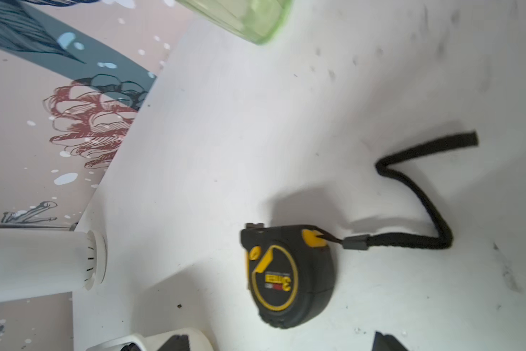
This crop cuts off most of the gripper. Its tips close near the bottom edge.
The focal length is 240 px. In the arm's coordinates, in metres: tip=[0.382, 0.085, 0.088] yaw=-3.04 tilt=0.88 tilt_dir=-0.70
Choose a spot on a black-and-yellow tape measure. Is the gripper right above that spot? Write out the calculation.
Black-and-yellow tape measure: at (289, 276)
Spot straight below the gripper: (358, 307)
Offset right in the image: about -0.028 m
Offset up in the image: about 0.018 m
Image right, in the arm's axes = (cos(yaw), sin(yaw)) = (cos(-3.04), sin(-3.04)) = (-0.995, -0.101)
Image up, in the arm's axes = (-sin(yaw), cos(yaw)) = (0.101, -0.995)
Move = offset right * image right + offset up * image up = -0.028 * (-0.995, -0.101) + 0.018 * (0.101, -0.995) = (0.030, -0.015) m
New position = tip + move = (0.382, 0.085) + (0.030, -0.015) = (0.412, 0.070) m
Distance to move = sqrt(0.030^2 + (-0.015)^2) = 0.034 m
Lined up (within 0.02 m)? 0.034 >= 0.02, so no
